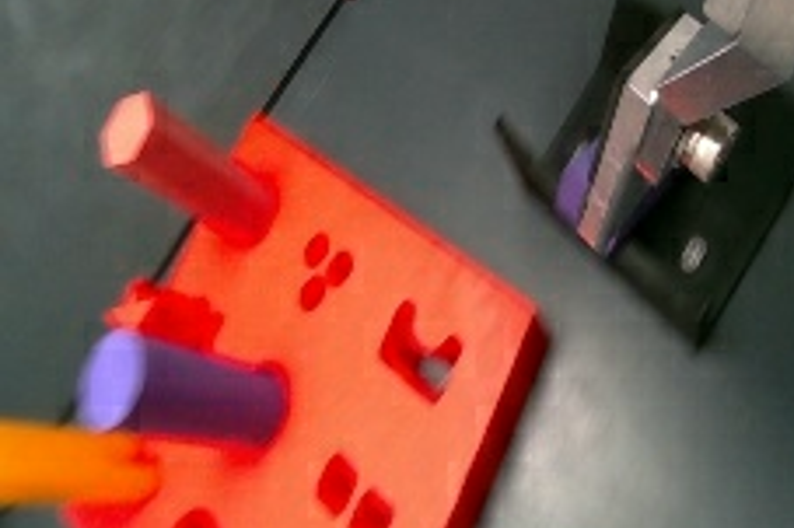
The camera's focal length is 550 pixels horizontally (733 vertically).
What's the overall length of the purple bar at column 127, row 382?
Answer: 10.2 cm
